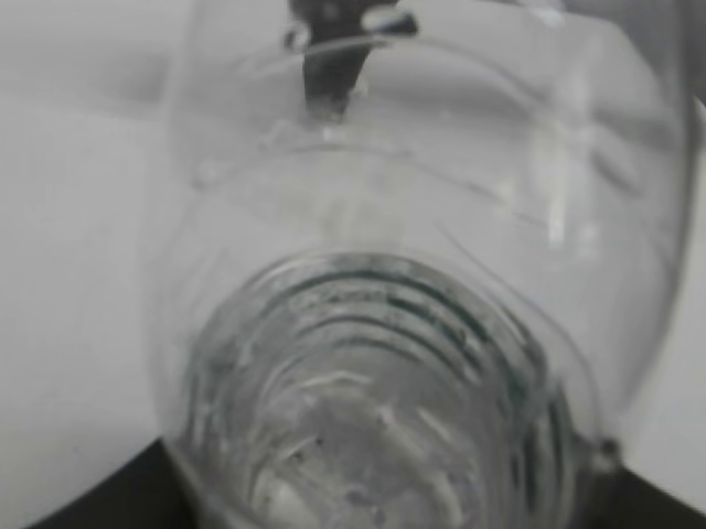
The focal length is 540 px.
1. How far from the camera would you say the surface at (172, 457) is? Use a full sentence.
In camera coordinates, the surface at (172, 457) has a depth of 0.082 m.
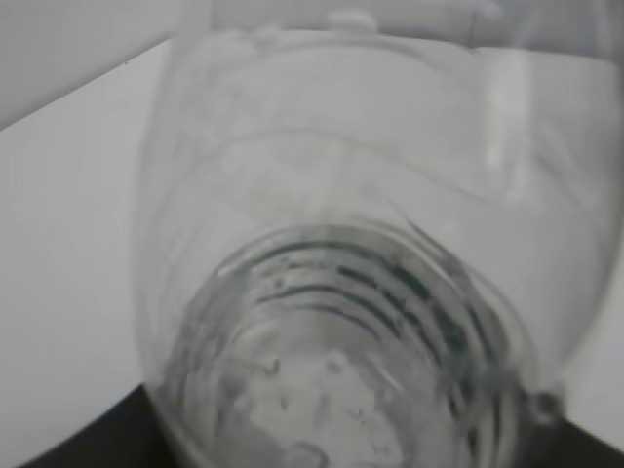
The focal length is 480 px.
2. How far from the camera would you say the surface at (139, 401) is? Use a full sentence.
In camera coordinates, the surface at (139, 401) has a depth of 0.089 m.
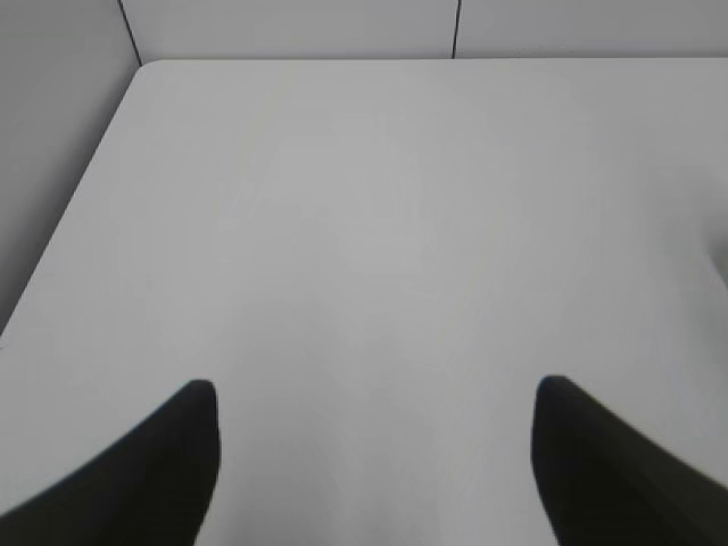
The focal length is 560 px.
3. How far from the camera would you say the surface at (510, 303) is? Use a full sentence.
In camera coordinates, the surface at (510, 303) has a depth of 0.416 m.
